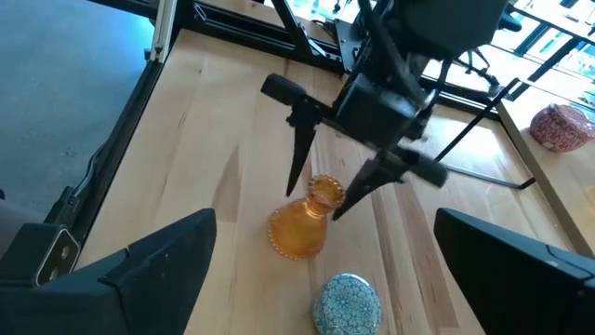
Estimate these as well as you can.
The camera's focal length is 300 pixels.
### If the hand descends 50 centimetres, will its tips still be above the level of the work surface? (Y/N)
N

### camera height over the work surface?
30.9 centimetres

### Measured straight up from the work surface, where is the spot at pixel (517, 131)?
14.3 centimetres

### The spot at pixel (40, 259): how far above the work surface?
4.9 centimetres

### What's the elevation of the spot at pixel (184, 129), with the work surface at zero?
0.0 centimetres

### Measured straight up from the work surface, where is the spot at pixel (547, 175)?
14.5 centimetres

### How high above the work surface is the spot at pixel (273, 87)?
15.2 centimetres

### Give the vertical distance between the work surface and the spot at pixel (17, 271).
4.9 centimetres

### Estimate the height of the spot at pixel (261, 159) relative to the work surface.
0.0 centimetres

